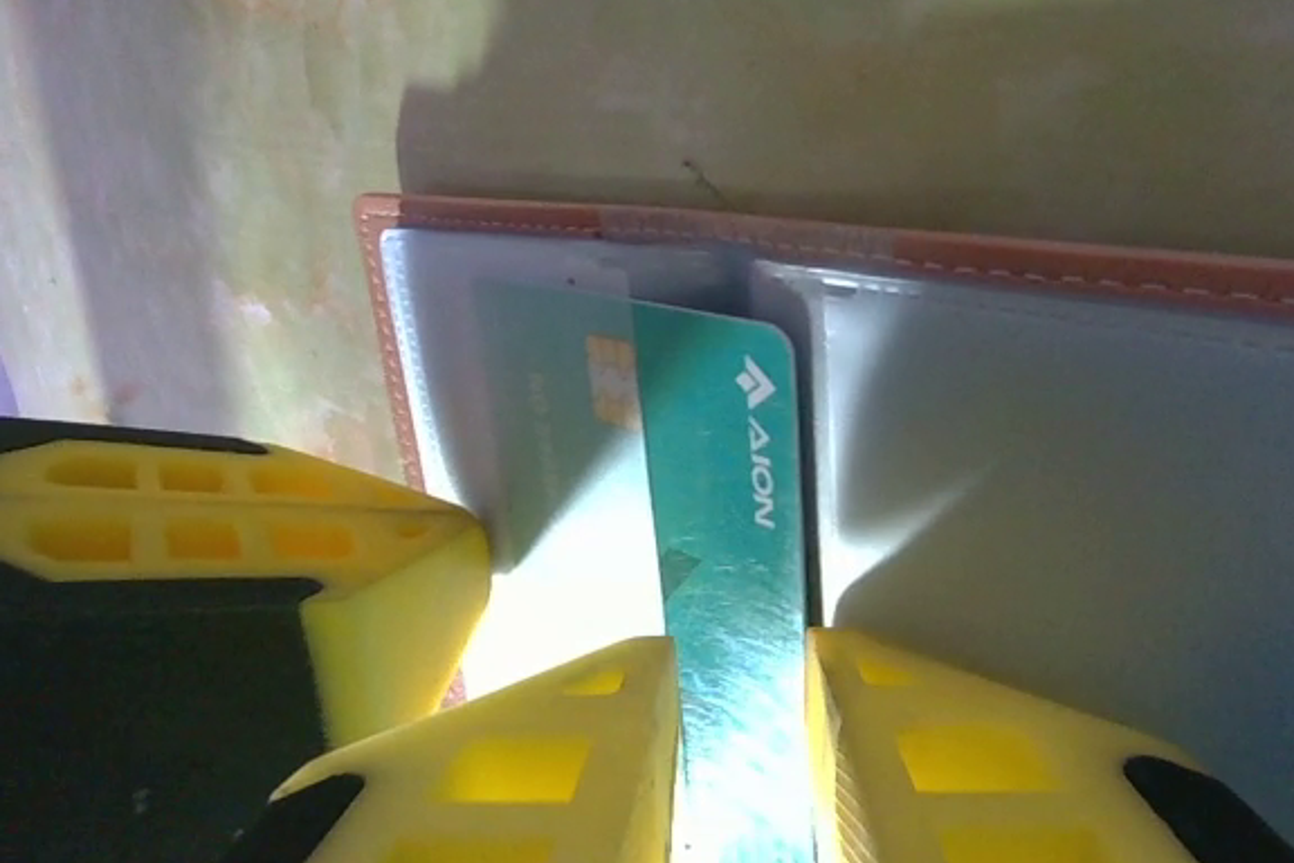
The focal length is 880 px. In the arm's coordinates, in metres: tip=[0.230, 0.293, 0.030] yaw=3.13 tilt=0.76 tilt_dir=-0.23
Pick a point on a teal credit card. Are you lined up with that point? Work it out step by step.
Teal credit card: at (697, 385)
Going straight down, the gripper lands at: (796, 634)
Error right in the picture ≈ -0.011 m
Error up in the picture ≈ 0.029 m
Picture right, in the arm's axes = (cos(yaw), sin(yaw)) = (cos(3.13), sin(3.13)) = (-1.000, 0.012)
Picture up, in the arm's axes = (-sin(yaw), cos(yaw)) = (-0.012, -1.000)
Move = error right × picture right + error up × picture up = -0.011 × (-1.000, 0.012) + 0.029 × (-0.012, -1.000) = (0.011, -0.029) m
Goal = tip + move = (0.230, 0.293) + (0.011, -0.029) = (0.241, 0.264) m
Length of the move = √(0.011² + (-0.029)²) = 0.031 m
Lined up (within 0.02 m)? 0.031 ≥ 0.02, so no
